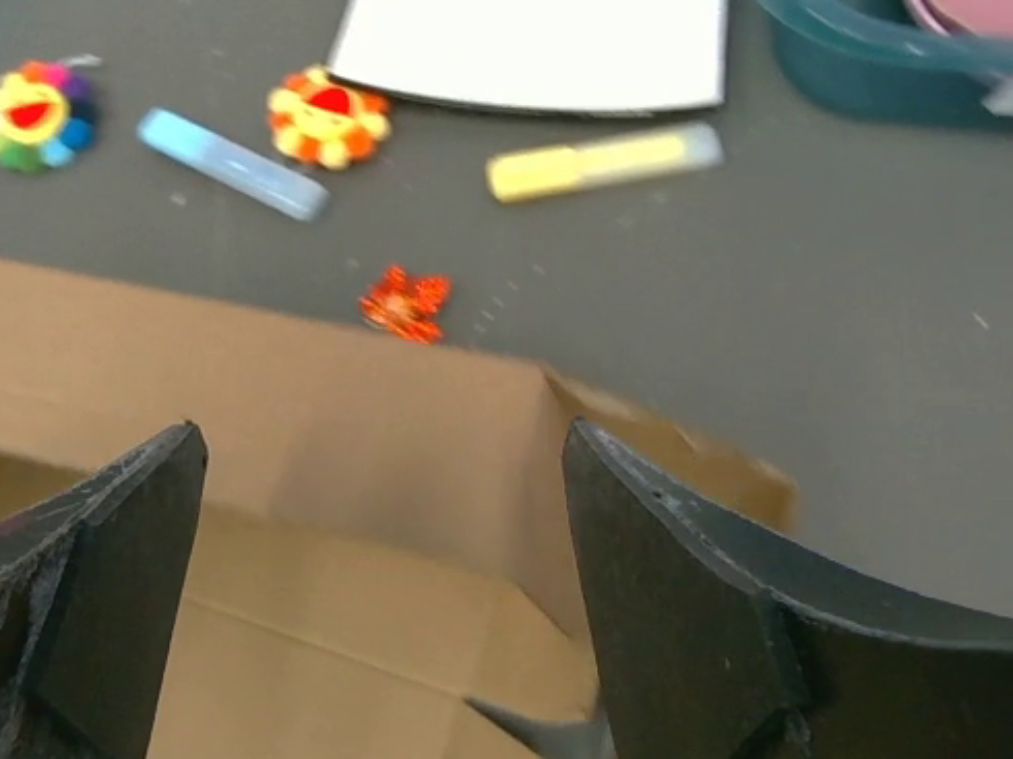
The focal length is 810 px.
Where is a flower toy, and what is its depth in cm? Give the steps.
Position in the image: (327, 125)
Edge pixels: (306, 162), (343, 86)
Span in the image = sqrt((343 - 306)**2 + (162 - 86)**2) = 85 px
Physical span ~ 4.8 cm
Depth = focal length * physical span / span in the image = 810 * 4.8 / 85 = 45.7 cm
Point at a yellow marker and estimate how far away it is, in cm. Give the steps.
Position in the image: (542, 172)
Edge pixels: (489, 181), (720, 143)
Span in the image = sqrt((720 - 489)**2 + (181 - 143)**2) = 234 px
Physical span ~ 12.1 cm
Depth = focal length * physical span / span in the image = 810 * 12.1 / 234 = 41.9 cm
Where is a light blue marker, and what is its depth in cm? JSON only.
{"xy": [263, 178], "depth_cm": 44.4}
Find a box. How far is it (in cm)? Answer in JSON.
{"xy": [383, 580], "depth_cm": 36.3}
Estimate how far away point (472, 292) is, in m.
0.415
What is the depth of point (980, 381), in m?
0.363
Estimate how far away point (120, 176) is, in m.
0.475
